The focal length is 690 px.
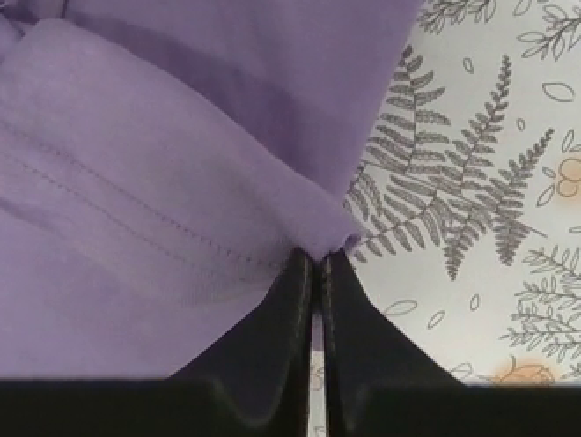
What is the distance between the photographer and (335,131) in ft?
0.704

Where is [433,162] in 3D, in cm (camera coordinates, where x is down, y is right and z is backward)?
(-1.8, 4.7, -22.5)

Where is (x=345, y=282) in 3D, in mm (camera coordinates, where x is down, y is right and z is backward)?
(11, 10, -121)

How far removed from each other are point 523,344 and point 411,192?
0.072 meters

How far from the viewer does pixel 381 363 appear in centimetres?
8.5

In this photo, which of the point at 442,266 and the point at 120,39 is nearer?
the point at 120,39

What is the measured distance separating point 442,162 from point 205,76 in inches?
3.20

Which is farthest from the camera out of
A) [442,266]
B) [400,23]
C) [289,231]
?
[442,266]

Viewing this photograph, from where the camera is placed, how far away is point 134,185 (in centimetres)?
17.5

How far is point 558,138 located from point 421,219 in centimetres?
5.2

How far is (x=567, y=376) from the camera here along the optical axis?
25.1cm

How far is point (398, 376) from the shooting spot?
82mm

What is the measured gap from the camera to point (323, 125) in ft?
0.702

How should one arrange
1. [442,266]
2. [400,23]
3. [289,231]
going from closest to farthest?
[289,231] → [400,23] → [442,266]

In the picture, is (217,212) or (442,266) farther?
(442,266)

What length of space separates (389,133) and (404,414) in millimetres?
194

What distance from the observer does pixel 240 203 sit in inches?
6.60

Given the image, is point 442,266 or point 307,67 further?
point 442,266

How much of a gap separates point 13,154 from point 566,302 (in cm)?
18.4

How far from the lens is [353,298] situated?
111 millimetres

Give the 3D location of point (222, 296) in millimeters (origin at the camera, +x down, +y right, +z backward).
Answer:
(20, -17, -180)

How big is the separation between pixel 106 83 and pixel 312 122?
0.221 feet

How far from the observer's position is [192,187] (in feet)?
0.559
